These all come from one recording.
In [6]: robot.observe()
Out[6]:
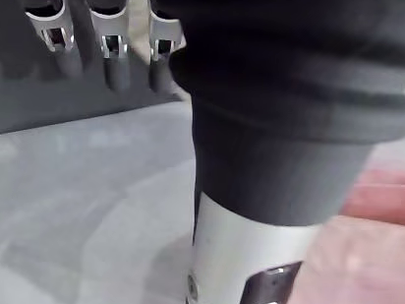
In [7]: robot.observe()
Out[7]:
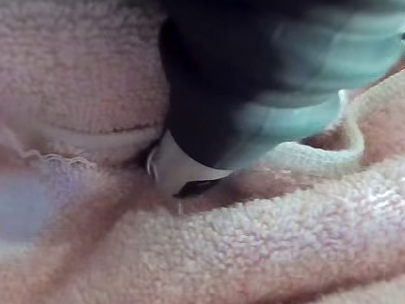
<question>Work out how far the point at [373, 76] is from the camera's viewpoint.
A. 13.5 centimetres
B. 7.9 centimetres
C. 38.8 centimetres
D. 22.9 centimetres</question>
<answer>B</answer>
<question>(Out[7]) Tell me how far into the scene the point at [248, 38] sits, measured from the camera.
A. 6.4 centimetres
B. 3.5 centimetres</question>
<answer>A</answer>
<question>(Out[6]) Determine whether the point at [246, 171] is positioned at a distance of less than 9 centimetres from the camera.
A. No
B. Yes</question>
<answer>B</answer>
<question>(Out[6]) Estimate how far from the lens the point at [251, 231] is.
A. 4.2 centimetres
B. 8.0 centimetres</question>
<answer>B</answer>
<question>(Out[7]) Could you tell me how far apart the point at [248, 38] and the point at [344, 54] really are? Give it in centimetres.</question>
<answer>2.2 centimetres</answer>
